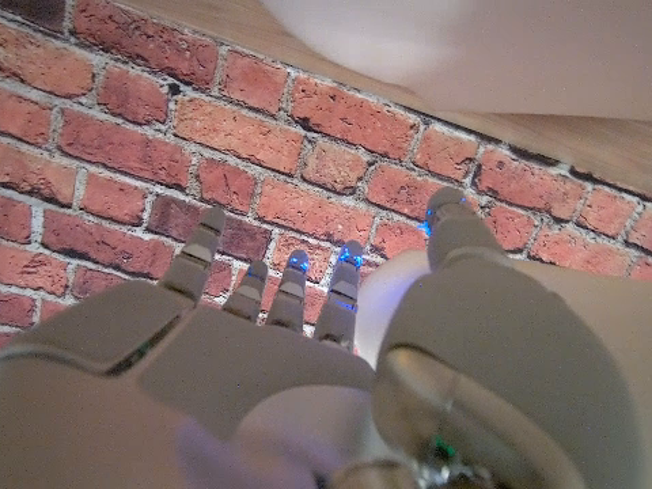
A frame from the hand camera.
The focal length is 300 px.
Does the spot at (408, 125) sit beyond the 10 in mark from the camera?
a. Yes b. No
a
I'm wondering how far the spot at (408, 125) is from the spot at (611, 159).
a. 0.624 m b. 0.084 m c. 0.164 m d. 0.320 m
d
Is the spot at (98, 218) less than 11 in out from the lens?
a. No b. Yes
a
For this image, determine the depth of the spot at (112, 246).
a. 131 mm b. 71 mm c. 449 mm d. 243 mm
c
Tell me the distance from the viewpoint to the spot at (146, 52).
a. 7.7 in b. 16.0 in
b
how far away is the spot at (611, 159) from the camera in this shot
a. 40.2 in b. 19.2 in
b
